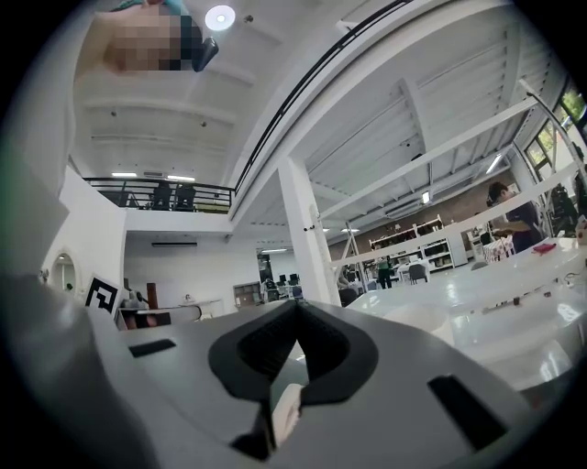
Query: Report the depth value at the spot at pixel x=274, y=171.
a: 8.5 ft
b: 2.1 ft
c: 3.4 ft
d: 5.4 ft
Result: d
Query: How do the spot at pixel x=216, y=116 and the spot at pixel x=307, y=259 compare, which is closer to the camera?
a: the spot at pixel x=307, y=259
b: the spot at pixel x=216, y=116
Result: a
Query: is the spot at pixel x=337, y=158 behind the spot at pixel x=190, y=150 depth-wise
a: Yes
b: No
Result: b
